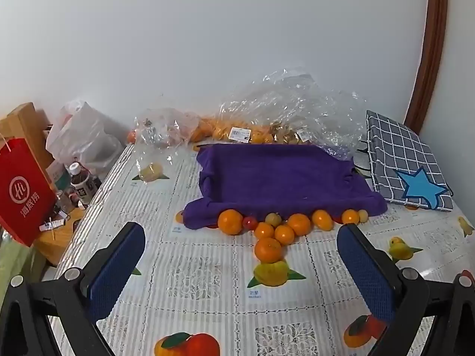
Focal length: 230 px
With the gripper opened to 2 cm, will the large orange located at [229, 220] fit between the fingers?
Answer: No
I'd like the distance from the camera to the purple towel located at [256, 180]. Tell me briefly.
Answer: 49.2 cm.
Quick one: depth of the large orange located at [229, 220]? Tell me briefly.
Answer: About 35.9 cm.
